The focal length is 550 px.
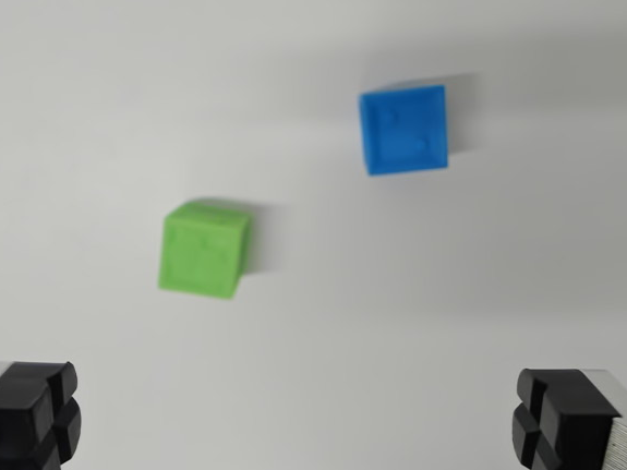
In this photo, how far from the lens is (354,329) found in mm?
455

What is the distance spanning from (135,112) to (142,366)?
0.690ft

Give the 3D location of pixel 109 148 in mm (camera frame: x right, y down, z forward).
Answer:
(-157, -67, 427)

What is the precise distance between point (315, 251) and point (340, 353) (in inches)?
3.56

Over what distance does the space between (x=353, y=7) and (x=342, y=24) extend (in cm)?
1.4

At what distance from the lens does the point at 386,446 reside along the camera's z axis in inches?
18.76

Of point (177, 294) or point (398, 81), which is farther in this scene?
point (177, 294)

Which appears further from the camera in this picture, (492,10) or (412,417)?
(412,417)

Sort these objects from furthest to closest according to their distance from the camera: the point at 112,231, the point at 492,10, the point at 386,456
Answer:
1. the point at 386,456
2. the point at 112,231
3. the point at 492,10

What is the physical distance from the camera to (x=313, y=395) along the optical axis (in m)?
0.469

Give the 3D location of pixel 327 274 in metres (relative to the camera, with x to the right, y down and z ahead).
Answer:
(0.011, 0.032, 0.445)

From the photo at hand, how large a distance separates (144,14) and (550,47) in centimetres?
29.6

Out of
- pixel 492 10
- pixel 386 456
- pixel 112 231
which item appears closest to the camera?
pixel 492 10

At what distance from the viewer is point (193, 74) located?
41.3 centimetres

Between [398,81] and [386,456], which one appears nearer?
[398,81]

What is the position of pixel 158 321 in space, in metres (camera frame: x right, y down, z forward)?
(-0.128, 0.072, 0.458)

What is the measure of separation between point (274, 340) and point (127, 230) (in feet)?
0.489

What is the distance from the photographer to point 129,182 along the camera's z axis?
43.2 centimetres

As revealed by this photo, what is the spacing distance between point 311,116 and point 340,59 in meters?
0.046

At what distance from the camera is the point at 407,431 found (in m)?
0.473

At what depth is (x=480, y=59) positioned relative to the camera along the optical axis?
40.8 cm

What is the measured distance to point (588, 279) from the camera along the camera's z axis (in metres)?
0.441

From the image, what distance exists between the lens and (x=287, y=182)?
0.428 metres
